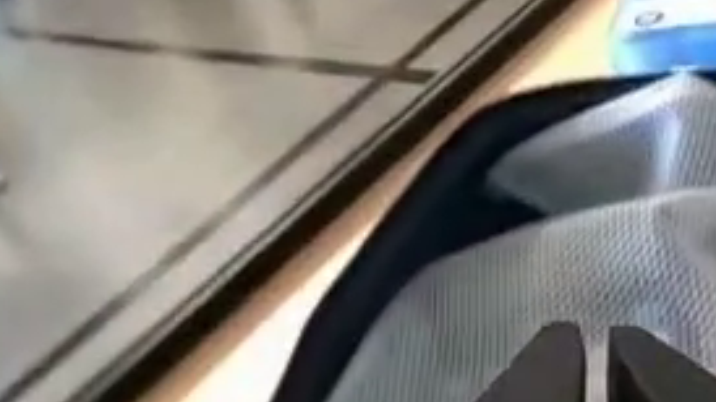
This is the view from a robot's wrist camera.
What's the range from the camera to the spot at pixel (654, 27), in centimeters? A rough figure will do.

Looks like 51 cm.

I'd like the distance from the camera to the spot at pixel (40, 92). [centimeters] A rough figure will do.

It's 382 cm away.

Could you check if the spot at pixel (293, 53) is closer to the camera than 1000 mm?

no

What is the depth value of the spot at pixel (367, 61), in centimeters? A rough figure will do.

Around 294 cm.

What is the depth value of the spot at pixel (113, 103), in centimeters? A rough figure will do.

About 342 cm.

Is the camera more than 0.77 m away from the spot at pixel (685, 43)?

no

